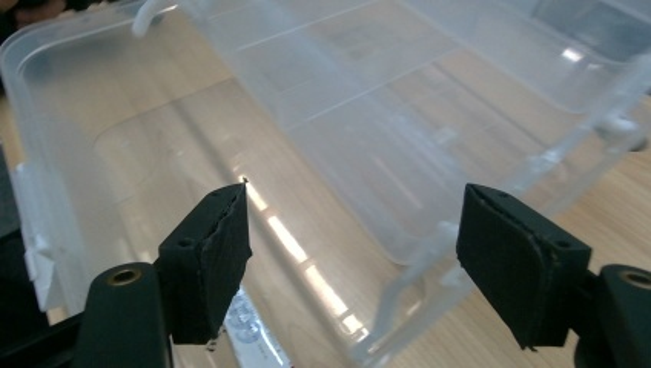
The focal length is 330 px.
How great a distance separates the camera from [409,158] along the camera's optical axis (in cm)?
31.9

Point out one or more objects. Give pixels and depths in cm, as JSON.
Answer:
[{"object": "printed white strip", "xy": [251, 338], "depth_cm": 22.5}]

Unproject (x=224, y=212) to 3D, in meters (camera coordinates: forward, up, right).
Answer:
(0.084, -0.007, -0.025)

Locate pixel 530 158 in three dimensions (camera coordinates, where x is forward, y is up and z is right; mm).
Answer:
(313, 24, 194)

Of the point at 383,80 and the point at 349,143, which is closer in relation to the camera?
the point at 349,143

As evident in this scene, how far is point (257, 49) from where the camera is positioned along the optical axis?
1.335 feet

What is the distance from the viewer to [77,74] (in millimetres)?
371

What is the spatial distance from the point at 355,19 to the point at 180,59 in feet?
0.763

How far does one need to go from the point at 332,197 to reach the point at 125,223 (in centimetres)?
17.2

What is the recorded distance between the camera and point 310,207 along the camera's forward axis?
0.937 ft

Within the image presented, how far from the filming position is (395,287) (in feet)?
0.816

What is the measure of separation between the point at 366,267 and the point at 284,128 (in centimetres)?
16.1

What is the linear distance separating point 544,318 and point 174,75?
1.319 ft

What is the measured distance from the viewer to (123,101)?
0.349 metres

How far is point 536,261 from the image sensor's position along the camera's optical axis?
7.1 cm

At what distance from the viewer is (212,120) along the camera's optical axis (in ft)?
1.110

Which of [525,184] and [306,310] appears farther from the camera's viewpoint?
[525,184]

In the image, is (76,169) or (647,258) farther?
(76,169)
